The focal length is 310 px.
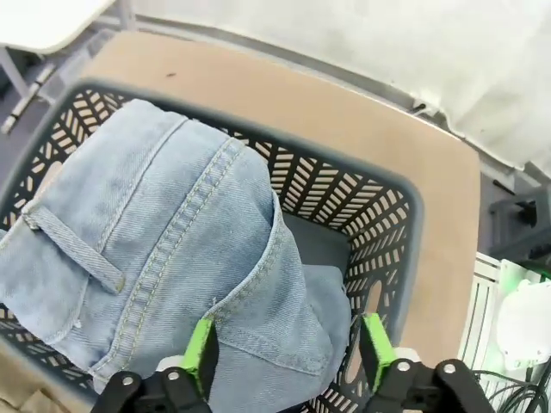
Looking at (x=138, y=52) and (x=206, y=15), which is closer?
(x=138, y=52)

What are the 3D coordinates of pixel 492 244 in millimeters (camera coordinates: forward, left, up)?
(1091, -927, -142)

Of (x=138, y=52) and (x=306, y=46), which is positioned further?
(x=306, y=46)

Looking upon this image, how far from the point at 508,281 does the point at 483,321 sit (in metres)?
0.109

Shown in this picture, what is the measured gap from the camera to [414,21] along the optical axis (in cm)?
74.7

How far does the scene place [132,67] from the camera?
40.3 centimetres

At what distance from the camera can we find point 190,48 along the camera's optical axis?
426 millimetres

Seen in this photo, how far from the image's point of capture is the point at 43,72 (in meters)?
1.041

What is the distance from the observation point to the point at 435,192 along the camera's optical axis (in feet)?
1.210

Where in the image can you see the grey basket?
(331,184)

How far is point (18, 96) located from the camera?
1013mm

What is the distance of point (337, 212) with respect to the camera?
309 mm

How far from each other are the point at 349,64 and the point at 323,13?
0.707ft

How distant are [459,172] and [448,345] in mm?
235

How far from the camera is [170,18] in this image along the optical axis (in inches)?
38.76

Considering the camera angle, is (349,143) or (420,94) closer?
(349,143)

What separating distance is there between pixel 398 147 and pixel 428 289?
0.625ft

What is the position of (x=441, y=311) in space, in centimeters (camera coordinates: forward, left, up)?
(31.8, -19.6, -11.8)
